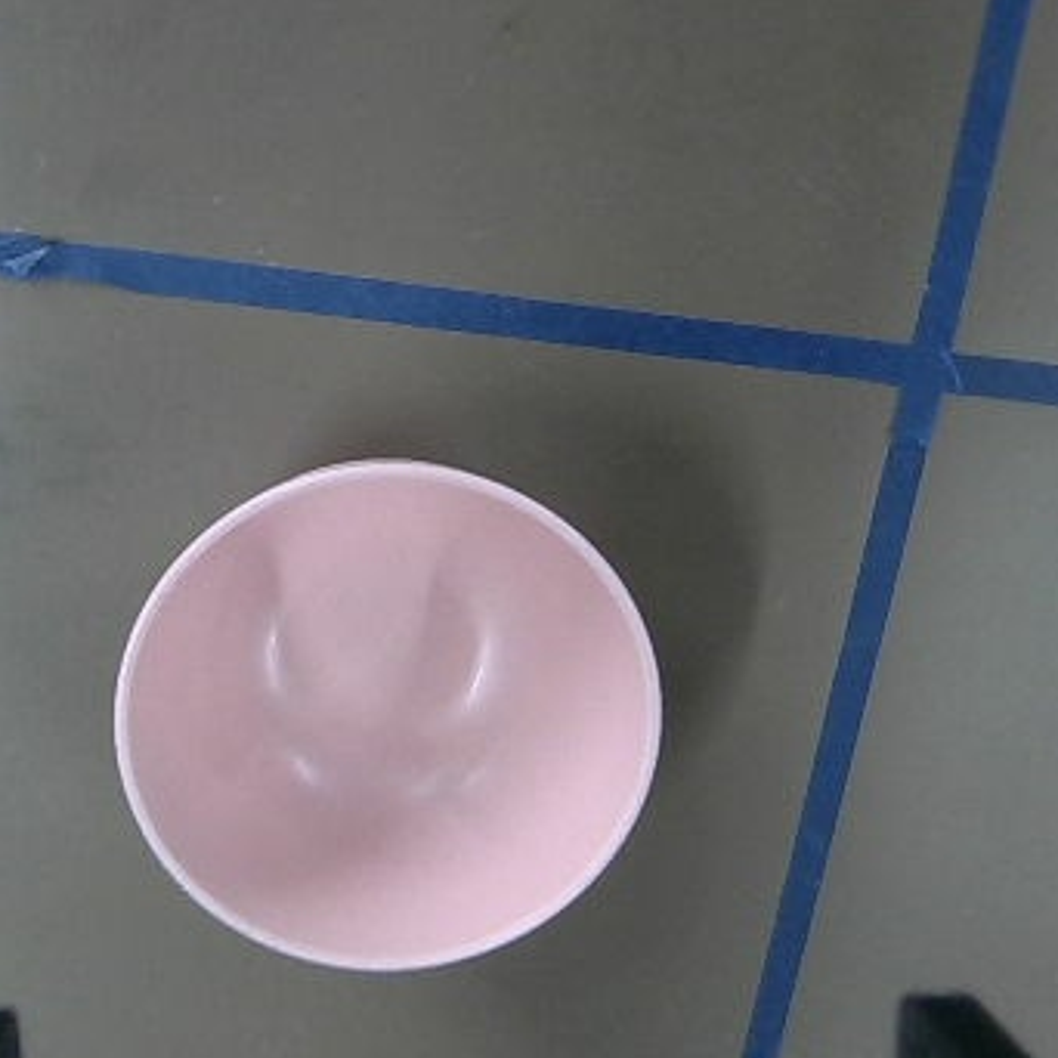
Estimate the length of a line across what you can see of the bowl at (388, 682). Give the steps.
True size ≈ 11.8 cm
Edges: (116, 716), (660, 716)
Apparent size = 660 - 116 = 544 px
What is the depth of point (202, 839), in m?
0.332
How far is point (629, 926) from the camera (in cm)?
39.0
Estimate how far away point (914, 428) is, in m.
0.351
